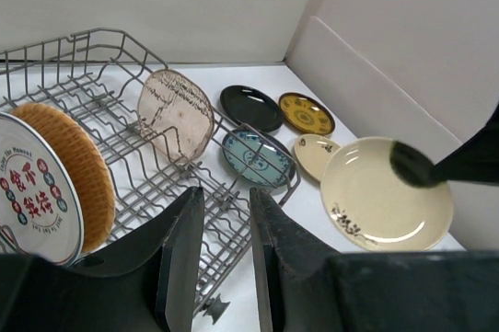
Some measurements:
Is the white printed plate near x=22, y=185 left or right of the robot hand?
left

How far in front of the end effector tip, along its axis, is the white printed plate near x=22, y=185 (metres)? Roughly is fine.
0.13 metres

